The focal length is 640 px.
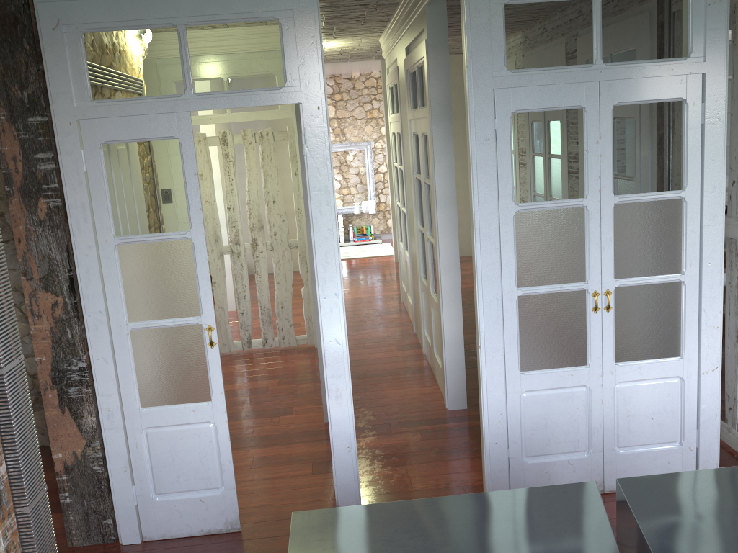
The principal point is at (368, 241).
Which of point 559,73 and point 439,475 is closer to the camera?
point 559,73

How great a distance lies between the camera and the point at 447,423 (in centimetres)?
439

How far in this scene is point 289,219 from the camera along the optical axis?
950 cm

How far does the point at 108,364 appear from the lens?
315 cm

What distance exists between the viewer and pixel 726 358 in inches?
148

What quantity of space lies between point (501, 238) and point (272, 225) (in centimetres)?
320

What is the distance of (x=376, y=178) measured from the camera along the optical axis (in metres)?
11.5

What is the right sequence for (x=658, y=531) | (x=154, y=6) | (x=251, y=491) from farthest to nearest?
1. (x=251, y=491)
2. (x=154, y=6)
3. (x=658, y=531)

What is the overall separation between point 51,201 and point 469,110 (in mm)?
2039

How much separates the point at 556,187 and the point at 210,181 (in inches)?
142

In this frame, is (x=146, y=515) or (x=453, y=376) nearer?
(x=146, y=515)

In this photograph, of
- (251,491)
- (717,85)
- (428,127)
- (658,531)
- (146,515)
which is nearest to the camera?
(658,531)

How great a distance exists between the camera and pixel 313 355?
234 inches

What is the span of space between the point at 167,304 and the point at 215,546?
1268 mm

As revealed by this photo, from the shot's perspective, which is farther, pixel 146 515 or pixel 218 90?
pixel 146 515

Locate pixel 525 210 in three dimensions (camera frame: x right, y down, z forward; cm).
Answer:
(78, -15, 317)

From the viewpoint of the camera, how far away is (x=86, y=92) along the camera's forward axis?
2.94 meters

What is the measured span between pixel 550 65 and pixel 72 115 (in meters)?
2.26

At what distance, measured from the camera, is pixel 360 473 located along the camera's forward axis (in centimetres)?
385

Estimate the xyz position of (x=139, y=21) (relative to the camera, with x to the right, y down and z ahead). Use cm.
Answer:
(-104, -100, 290)

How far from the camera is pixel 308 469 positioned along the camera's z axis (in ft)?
12.9

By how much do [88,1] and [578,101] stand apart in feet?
7.60

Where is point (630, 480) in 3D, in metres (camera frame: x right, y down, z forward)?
(0.99, 0.91, 2.41)
